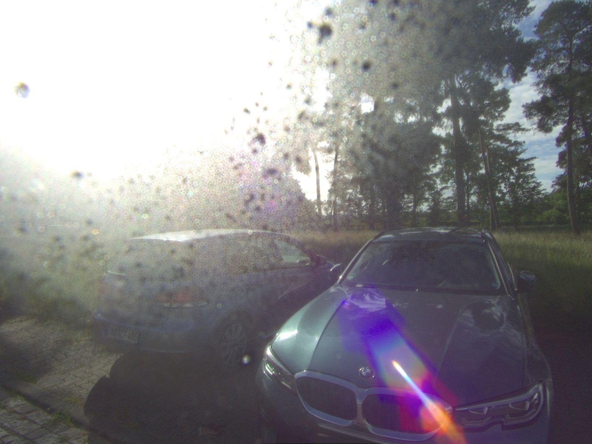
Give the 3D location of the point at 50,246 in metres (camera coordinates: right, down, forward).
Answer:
(-5.04, 0.49, 7.55)

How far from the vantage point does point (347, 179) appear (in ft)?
184

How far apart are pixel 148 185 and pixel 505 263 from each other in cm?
2757

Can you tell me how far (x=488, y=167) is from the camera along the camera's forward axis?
44.5m

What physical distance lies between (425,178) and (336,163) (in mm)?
39540

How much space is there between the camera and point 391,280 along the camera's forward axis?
429 cm

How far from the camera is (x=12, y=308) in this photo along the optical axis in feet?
21.5

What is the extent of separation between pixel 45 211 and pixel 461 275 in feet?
223

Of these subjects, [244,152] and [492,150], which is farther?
[492,150]

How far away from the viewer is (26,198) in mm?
61434

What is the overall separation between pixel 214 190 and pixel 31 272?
57.5 feet

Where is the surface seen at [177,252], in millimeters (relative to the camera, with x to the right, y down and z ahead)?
(-1202, 305, 3725)

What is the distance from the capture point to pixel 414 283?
13.6 ft

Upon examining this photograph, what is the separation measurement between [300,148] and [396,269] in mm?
3616

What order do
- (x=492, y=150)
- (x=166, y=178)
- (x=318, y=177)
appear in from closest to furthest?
(x=166, y=178) < (x=318, y=177) < (x=492, y=150)

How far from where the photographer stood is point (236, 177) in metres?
22.6

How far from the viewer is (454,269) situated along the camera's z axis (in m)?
4.00

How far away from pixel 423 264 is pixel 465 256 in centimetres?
115

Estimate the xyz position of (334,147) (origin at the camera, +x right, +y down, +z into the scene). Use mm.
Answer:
(817, -1510, 7633)

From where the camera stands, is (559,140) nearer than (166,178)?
No

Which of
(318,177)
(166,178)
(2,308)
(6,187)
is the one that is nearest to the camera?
(2,308)

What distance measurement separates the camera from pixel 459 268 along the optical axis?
3970 millimetres

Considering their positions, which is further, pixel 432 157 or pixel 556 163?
pixel 556 163
